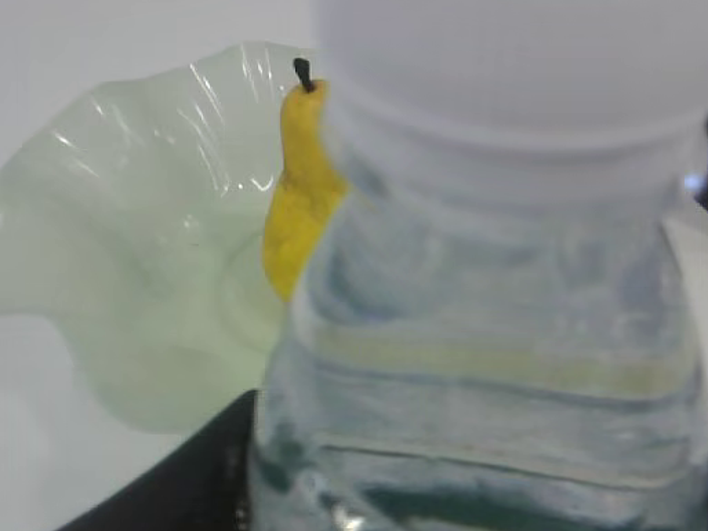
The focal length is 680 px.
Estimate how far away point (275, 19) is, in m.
0.489
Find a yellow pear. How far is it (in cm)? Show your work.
Position in the image: (308, 193)
Endpoints: (294, 284), (323, 82)
Span in pixels = √((323 − 294)² + (284 − 82)²) = 204 px
Physical span ≈ 6.8 cm
Distance from the camera = focal length × physical span ÷ span in pixels = 680 × 6.8 ÷ 204 = 22.7 cm
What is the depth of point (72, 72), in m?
0.413
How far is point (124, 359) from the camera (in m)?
0.234
